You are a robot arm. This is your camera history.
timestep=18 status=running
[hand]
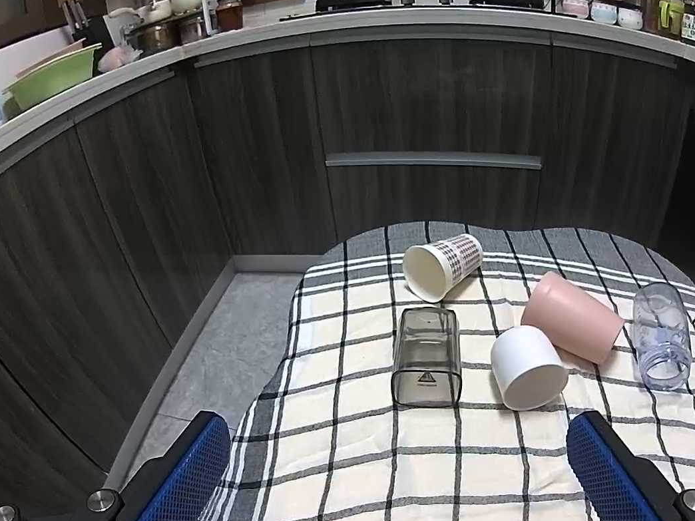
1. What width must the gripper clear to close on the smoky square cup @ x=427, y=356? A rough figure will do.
74 millimeters.
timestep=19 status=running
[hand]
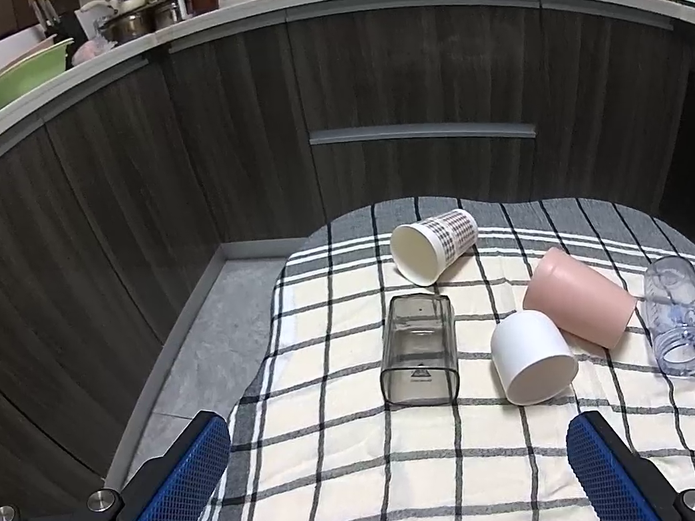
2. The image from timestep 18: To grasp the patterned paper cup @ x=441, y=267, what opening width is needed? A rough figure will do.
62 millimeters.
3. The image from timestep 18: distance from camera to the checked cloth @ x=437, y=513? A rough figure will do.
315 millimeters.
